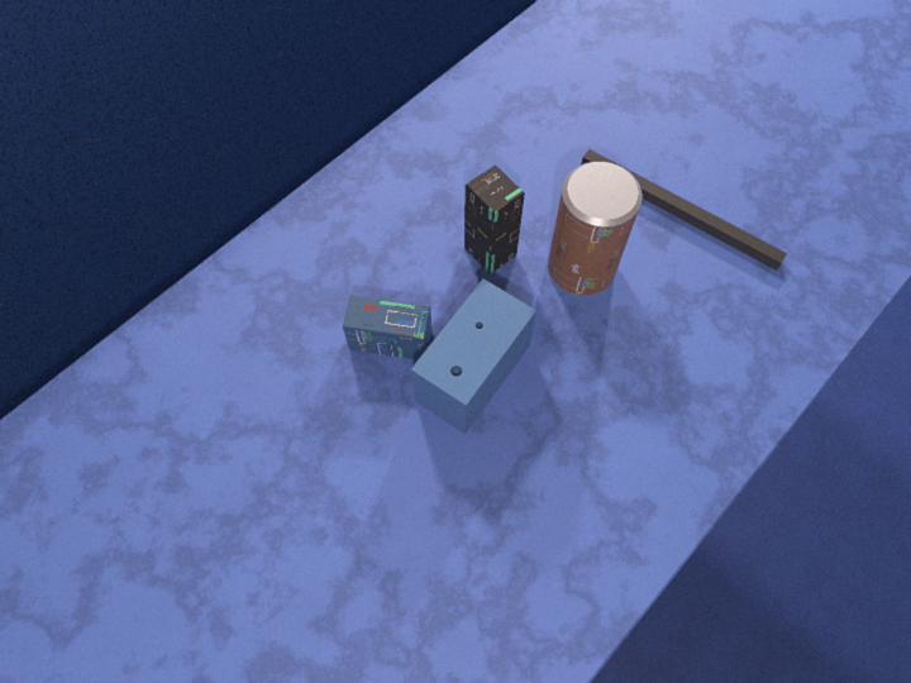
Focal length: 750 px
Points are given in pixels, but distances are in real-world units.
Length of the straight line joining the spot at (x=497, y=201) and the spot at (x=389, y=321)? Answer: about 14 centimeters
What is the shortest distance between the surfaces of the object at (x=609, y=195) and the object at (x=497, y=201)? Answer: about 3 centimeters
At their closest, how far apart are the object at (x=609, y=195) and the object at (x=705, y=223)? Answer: about 7 centimeters
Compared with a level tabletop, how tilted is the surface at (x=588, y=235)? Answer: about 90°
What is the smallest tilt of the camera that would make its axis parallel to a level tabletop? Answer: about 64°
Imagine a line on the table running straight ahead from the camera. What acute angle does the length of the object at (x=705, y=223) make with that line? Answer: about 54°
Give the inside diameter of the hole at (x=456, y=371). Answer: about 1 centimeter
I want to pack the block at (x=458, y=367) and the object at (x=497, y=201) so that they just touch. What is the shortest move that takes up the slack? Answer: about 5 centimeters
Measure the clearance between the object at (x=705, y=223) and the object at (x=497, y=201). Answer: about 12 centimeters
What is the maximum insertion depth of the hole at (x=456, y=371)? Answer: about 1 centimeter
